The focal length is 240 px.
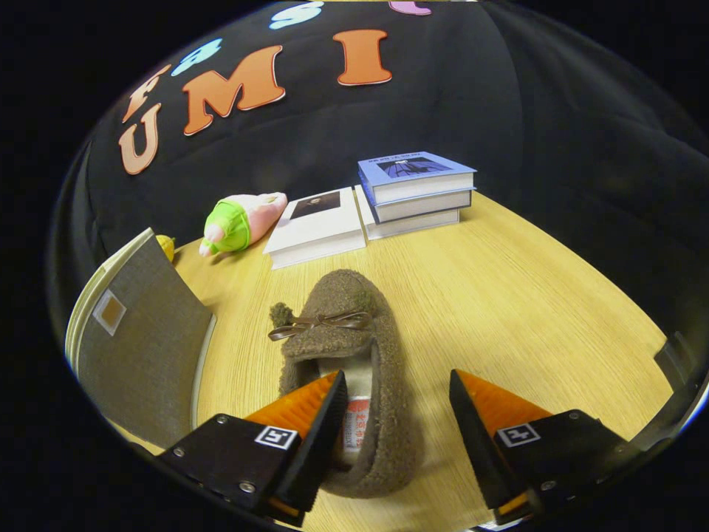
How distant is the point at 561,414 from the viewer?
1.97 inches

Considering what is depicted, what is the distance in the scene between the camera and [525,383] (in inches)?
5.23

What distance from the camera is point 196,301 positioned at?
26.6 cm

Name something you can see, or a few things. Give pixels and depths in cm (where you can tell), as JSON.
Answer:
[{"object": "brown fuzzy slipper", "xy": [333, 325], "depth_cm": 15.6}, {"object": "white book", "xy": [317, 225], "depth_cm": 40.2}, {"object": "wooden table", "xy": [525, 325], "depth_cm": 18.0}, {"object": "grey fabric storage box", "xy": [141, 347]}]

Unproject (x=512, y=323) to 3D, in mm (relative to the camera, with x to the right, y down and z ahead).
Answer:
(147, 62, 187)

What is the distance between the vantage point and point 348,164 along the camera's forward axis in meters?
0.666

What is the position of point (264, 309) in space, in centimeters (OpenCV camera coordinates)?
(-12.1, 6.3, 30.1)

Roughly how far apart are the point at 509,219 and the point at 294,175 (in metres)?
0.589

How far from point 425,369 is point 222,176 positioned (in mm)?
774

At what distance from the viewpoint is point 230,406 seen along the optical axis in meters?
0.180

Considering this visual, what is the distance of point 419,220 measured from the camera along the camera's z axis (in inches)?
14.21

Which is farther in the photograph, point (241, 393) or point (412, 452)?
point (241, 393)

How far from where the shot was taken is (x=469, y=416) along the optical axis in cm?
8.1

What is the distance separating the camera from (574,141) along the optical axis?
14.74 inches

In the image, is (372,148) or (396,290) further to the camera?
(372,148)

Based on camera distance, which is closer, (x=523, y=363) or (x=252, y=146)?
(x=523, y=363)

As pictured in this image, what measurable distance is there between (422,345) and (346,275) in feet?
0.332

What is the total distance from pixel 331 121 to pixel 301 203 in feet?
1.035
